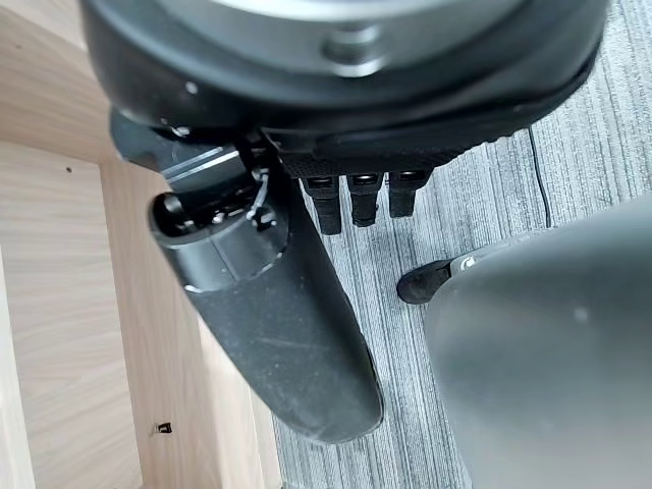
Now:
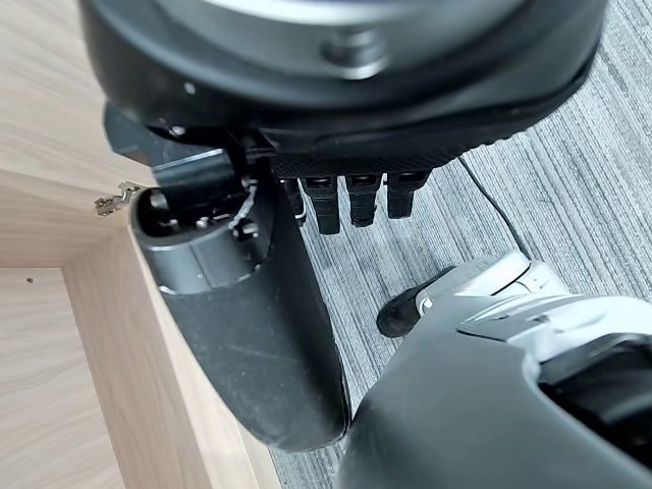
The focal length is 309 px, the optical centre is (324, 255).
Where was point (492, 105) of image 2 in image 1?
on the gripper
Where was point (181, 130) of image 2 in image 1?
on the gripper
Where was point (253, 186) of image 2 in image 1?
on the gripper
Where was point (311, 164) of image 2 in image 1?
on the gripper
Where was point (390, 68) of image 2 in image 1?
on the gripper
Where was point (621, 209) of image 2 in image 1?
out of view
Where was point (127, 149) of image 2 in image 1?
on the gripper
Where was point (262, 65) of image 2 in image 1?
on the gripper
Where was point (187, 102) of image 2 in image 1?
on the gripper
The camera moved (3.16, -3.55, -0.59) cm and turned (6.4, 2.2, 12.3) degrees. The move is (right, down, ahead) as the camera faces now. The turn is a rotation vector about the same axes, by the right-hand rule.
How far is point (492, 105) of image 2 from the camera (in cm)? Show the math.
In image 1: it moves with the camera, so can't triangulate
Depth by eye ~ 5.1 cm
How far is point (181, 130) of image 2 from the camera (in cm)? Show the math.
In image 1: it moves with the camera, so can't triangulate
Depth by eye ~ 5.2 cm
